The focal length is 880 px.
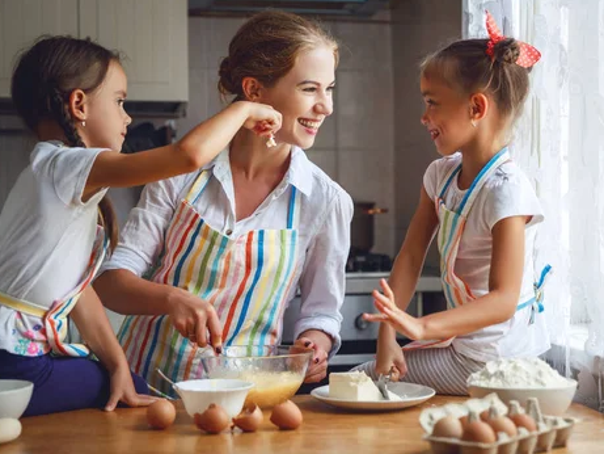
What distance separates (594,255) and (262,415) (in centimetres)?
73

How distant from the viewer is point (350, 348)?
280cm

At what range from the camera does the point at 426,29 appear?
3022mm

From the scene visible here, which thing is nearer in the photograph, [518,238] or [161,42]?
[518,238]

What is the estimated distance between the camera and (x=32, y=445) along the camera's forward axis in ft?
4.05

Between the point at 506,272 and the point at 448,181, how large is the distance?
290mm

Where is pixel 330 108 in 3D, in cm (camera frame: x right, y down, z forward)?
(6, -24, 181)

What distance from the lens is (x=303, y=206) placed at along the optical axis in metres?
1.86

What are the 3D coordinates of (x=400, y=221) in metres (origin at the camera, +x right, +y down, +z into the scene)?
(0.38, -0.02, 3.40)

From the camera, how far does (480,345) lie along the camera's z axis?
63.4 inches

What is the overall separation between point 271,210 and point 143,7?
1.41 meters

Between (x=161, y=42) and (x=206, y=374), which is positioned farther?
(x=161, y=42)

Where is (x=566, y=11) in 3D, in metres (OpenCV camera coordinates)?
(0.54, -0.44, 1.80)

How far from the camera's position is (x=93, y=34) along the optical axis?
2953 mm

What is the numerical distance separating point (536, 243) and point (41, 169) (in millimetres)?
1032

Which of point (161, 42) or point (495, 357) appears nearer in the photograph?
point (495, 357)

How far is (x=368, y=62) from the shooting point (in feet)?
11.3

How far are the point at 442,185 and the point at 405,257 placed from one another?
0.17 meters

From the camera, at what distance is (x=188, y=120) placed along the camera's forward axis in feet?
10.9

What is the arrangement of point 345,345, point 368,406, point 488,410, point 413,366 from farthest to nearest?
point 345,345 > point 413,366 > point 368,406 > point 488,410

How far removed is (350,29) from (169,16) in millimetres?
788

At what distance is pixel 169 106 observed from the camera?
3175mm

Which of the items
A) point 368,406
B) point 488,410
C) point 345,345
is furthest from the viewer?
point 345,345
